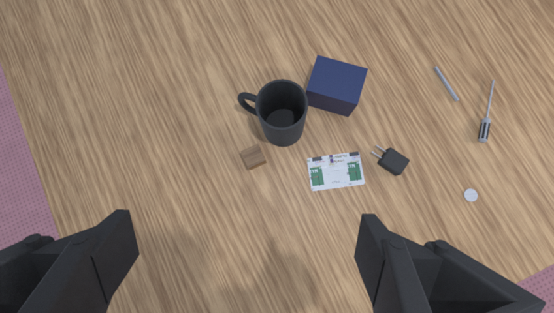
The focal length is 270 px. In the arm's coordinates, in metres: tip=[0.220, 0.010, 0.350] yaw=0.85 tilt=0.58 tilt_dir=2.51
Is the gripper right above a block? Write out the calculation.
Block: pixel (253, 156)
Spot straight below the gripper: (277, 208)
Error right in the picture ≈ -0.036 m
Error up in the picture ≈ 0.079 m
Picture right, in the arm's axes = (cos(yaw), sin(yaw)) = (cos(0.85), sin(0.85)) = (0.660, 0.751)
Picture up, in the arm's axes = (-sin(yaw), cos(yaw)) = (-0.751, 0.660)
Move = error right × picture right + error up × picture up = -0.036 × (0.660, 0.751) + 0.079 × (-0.751, 0.660) = (-0.083, 0.025) m
New position = tip + move = (0.220, 0.010) + (-0.083, 0.025) = (0.137, 0.035) m
Length of the move = √((-0.083)² + 0.025²) = 0.087 m
Lined up (within 0.02 m)? 0.087 ≥ 0.02, so no
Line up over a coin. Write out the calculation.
Coin: pixel (470, 195)
Spot straight below the gripper: (277, 208)
Error right in the picture ≈ 0.302 m
Error up in the picture ≈ 0.024 m
Picture right, in the arm's axes = (cos(yaw), sin(yaw)) = (cos(0.85), sin(0.85)) = (0.660, 0.751)
Picture up, in the arm's axes = (-sin(yaw), cos(yaw)) = (-0.751, 0.660)
Move = error right × picture right + error up × picture up = 0.302 × (0.660, 0.751) + 0.024 × (-0.751, 0.660) = (0.181, 0.243) m
New position = tip + move = (0.220, 0.010) + (0.181, 0.243) = (0.401, 0.253) m
Length of the move = √(0.181² + 0.243²) = 0.303 m
Lined up to begin with (within 0.02 m)? 0.303 ≥ 0.02, so no
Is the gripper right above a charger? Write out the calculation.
Charger: pixel (392, 160)
Spot straight below the gripper: (277, 208)
Error right in the picture ≈ 0.178 m
Error up in the picture ≈ 0.075 m
Picture right, in the arm's axes = (cos(yaw), sin(yaw)) = (cos(0.85), sin(0.85)) = (0.660, 0.751)
Picture up, in the arm's axes = (-sin(yaw), cos(yaw)) = (-0.751, 0.660)
Move = error right × picture right + error up × picture up = 0.178 × (0.660, 0.751) + 0.075 × (-0.751, 0.660) = (0.061, 0.183) m
New position = tip + move = (0.220, 0.010) + (0.061, 0.183) = (0.281, 0.193) m
Length of the move = √(0.061² + 0.183²) = 0.193 m
Lined up (within 0.02 m)? 0.193 ≥ 0.02, so no
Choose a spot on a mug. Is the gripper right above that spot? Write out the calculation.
Mug: pixel (279, 110)
Spot straight below the gripper: (277, 208)
Error right in the picture ≈ 0.002 m
Error up in the picture ≈ 0.161 m
Picture right, in the arm's axes = (cos(yaw), sin(yaw)) = (cos(0.85), sin(0.85)) = (0.660, 0.751)
Picture up, in the arm's axes = (-sin(yaw), cos(yaw)) = (-0.751, 0.660)
Move = error right × picture right + error up × picture up = 0.002 × (0.660, 0.751) + 0.161 × (-0.751, 0.660) = (-0.120, 0.108) m
New position = tip + move = (0.220, 0.010) + (-0.120, 0.108) = (0.100, 0.118) m
Length of the move = √((-0.120)² + 0.108²) = 0.161 m
Lined up (within 0.02 m)? 0.161 ≥ 0.02, so no
